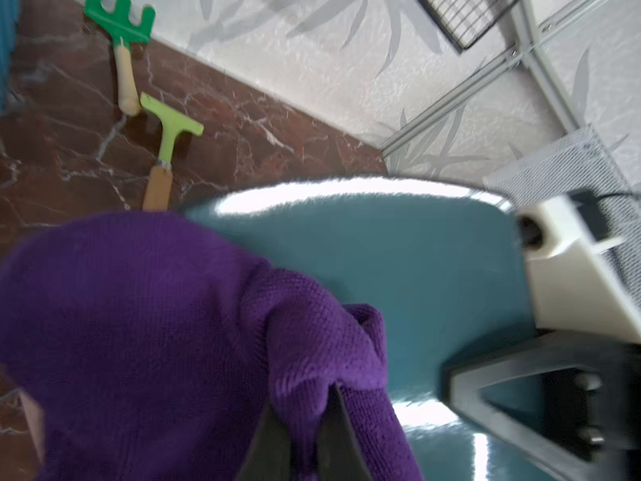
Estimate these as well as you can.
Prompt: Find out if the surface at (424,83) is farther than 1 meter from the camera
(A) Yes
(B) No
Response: B

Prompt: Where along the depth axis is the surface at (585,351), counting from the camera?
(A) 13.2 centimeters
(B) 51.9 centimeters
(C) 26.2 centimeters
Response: A

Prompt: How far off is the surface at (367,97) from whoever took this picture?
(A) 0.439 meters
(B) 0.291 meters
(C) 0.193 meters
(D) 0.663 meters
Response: D

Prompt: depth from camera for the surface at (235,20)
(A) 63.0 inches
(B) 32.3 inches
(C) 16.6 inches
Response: C

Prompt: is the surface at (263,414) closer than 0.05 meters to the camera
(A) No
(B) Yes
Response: A

